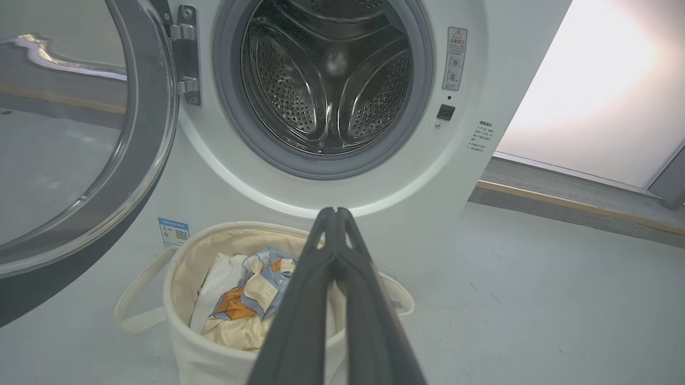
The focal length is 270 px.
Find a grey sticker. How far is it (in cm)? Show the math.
Pixel: (455, 59)
Edge pixels: (451, 89), (458, 27)
Size in pixels = √((458 − 451)² + (89 − 27)²) = 62 px
Actual size ≈ 8.0 cm
Distance from the camera = focal length × actual size / size in pixels = 270 × 8.0 / 62 = 34.8 cm
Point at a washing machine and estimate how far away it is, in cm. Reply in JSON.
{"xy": [428, 176], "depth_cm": 44.7}
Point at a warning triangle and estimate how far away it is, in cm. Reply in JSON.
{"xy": [457, 34], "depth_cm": 34.6}
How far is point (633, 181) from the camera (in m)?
1.355
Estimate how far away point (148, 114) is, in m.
0.303
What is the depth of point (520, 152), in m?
1.385
